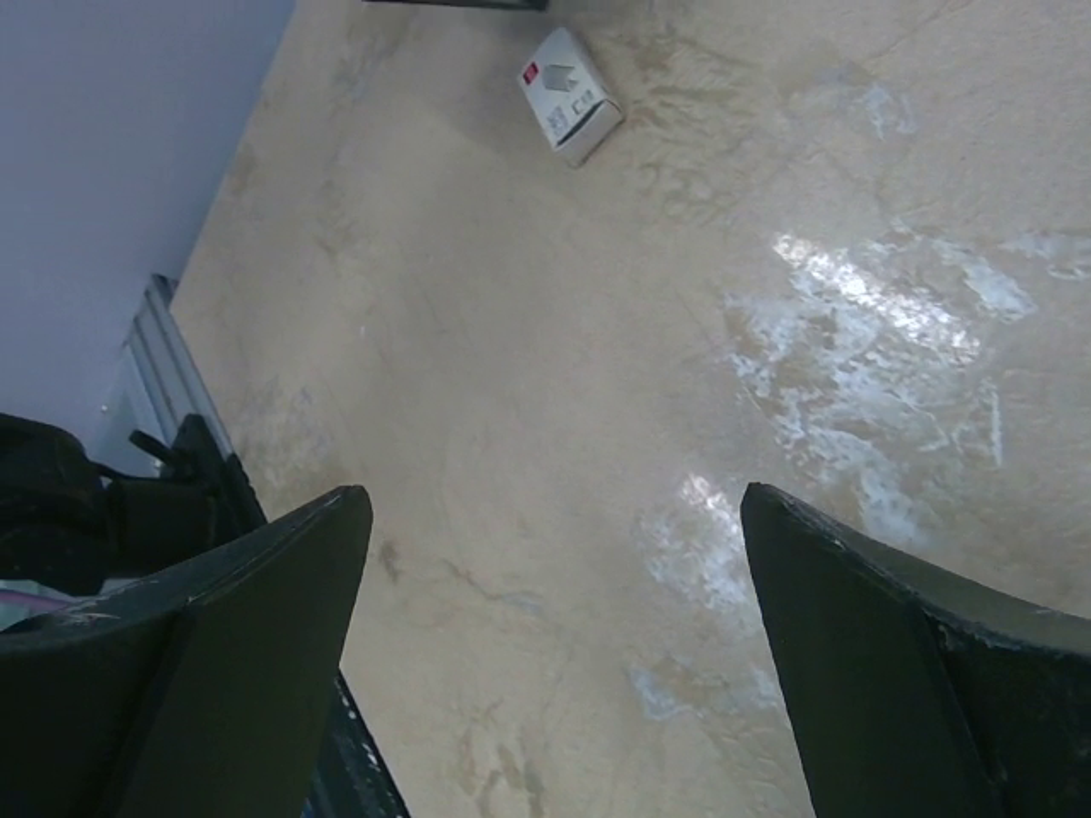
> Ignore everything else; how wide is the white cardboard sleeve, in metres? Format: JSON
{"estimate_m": 0.033}
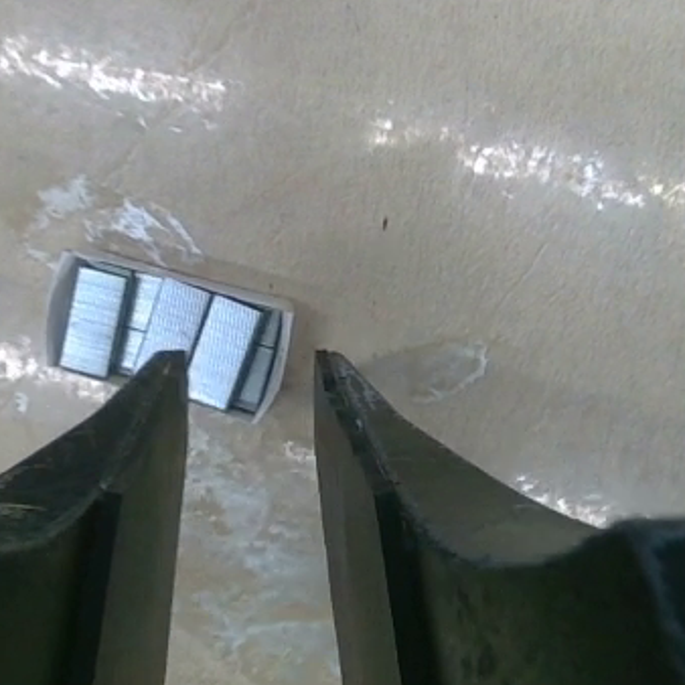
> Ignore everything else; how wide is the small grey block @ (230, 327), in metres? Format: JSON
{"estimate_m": 0.012}
